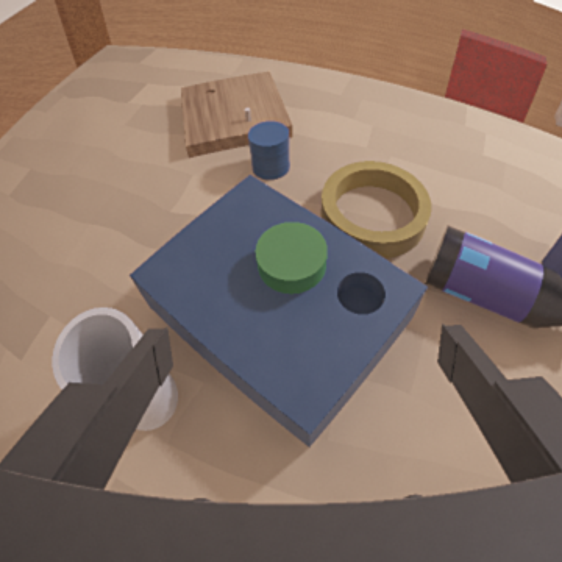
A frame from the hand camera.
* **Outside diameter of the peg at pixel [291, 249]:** 5 cm
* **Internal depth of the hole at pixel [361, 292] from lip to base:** 2 cm
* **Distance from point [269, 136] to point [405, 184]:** 14 cm
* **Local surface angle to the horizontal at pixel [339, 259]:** 0 degrees
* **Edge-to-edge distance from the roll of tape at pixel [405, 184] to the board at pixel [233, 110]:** 9 cm
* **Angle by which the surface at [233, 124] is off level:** 0 degrees
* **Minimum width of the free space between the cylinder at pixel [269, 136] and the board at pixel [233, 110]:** 2 cm
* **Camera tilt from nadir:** 32 degrees
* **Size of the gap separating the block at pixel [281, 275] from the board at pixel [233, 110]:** 10 cm
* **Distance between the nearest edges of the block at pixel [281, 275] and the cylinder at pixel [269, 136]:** 4 cm
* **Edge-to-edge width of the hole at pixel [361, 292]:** 3 cm
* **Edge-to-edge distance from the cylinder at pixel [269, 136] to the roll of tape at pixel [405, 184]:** 5 cm
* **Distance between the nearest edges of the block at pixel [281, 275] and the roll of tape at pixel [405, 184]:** 2 cm
